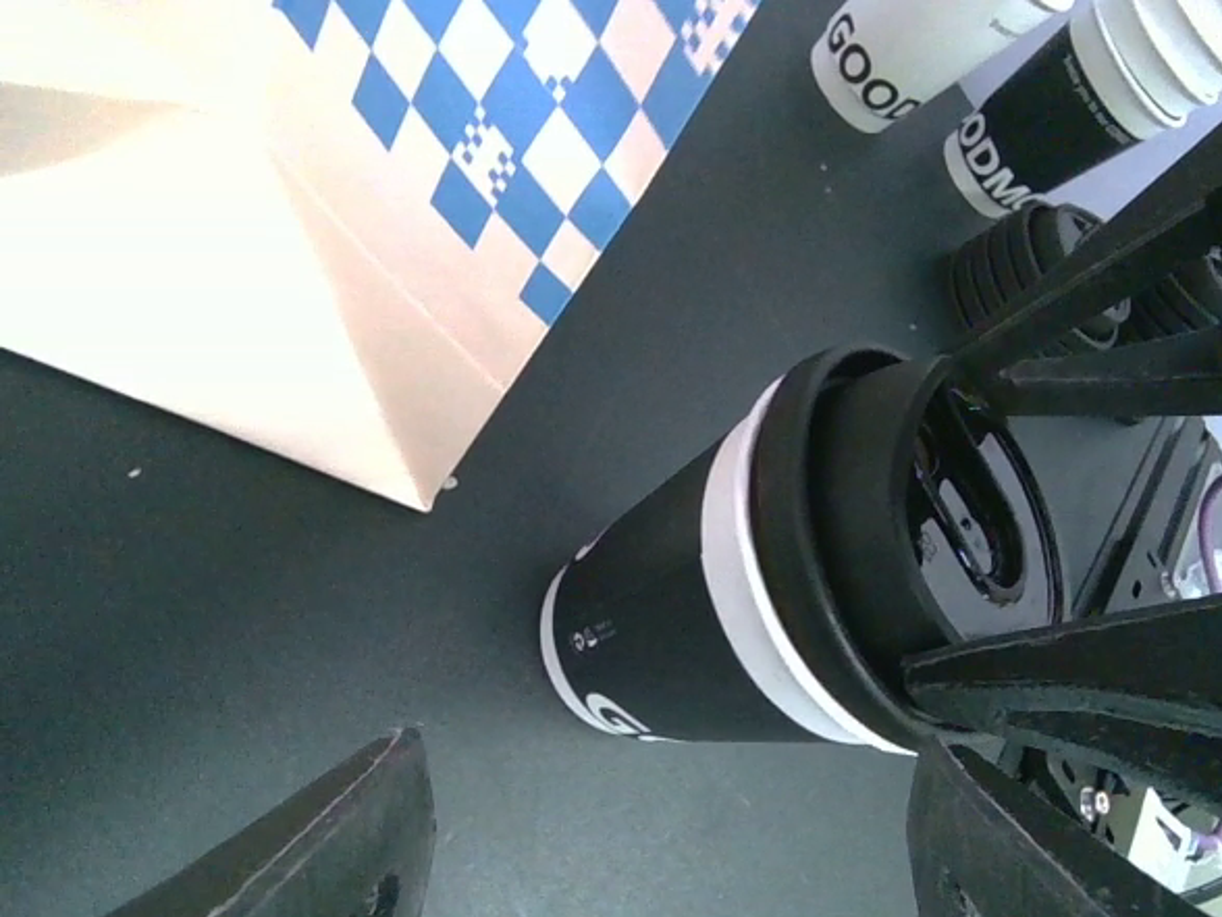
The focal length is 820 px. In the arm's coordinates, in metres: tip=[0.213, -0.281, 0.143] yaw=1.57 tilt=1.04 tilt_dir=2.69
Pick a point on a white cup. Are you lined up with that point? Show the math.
White cup: pixel (894, 38)
Spot straight below the gripper: (343, 833)
Offset right in the image ≈ 0.191 m
Offset up in the image ≈ 0.378 m
Image right, in the arm's axes = (cos(yaw), sin(yaw)) = (cos(1.57), sin(1.57)) = (0.001, 1.000)
Image up, in the arm's axes = (-sin(yaw), cos(yaw)) = (-1.000, 0.001)
Move = offset right × image right + offset up × image up = 0.191 × (0.001, 1.000) + 0.378 × (-1.000, 0.001) = (-0.378, 0.191) m
Target = tip + move = (0.213, -0.281) + (-0.378, 0.191) = (-0.165, -0.090) m
Distance to move = √((-0.378)² + 0.191²) = 0.424 m
Lined up (within 0.02 m)? 0.424 ≥ 0.02, so no
